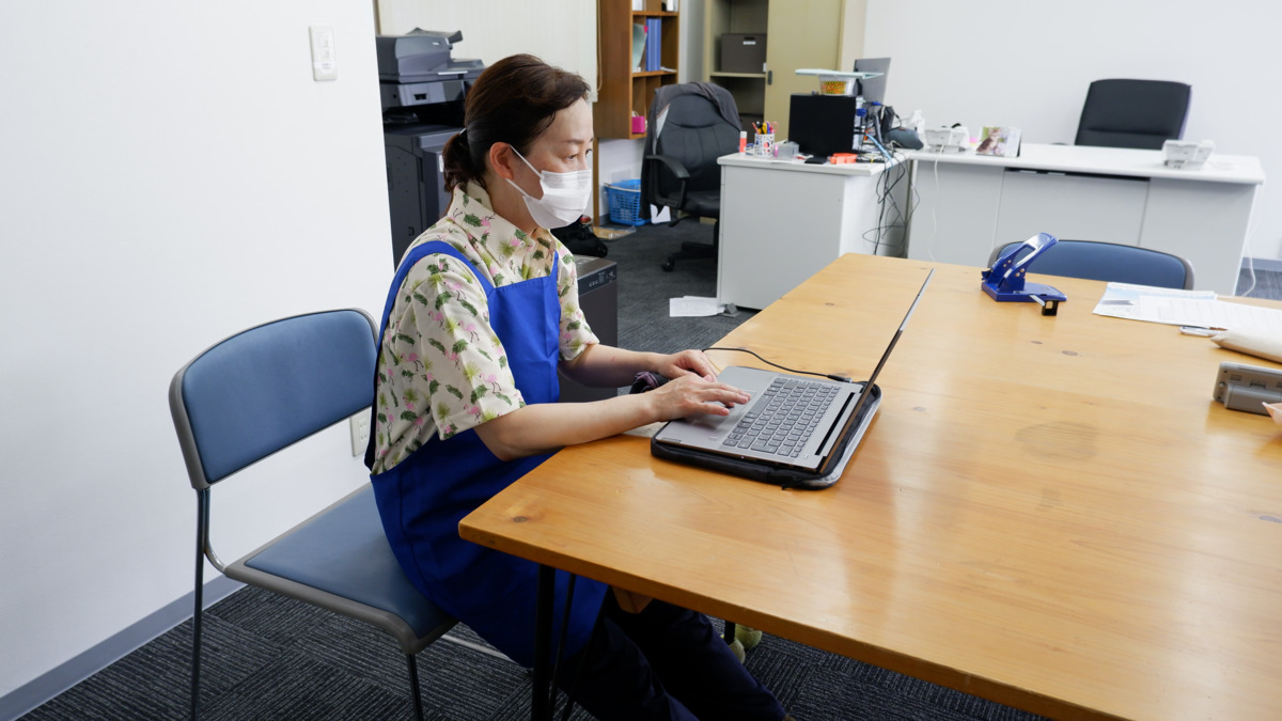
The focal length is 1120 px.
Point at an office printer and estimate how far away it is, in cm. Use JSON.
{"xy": [419, 123], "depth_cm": 308.6}
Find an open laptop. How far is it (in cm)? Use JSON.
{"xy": [781, 423], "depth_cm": 143.7}
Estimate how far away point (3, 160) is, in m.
1.701
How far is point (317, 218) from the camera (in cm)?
222.9
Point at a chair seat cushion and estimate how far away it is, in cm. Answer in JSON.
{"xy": [345, 567], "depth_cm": 162.1}
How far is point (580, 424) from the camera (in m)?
1.419
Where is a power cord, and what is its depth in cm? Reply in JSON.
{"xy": [781, 367], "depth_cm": 167.9}
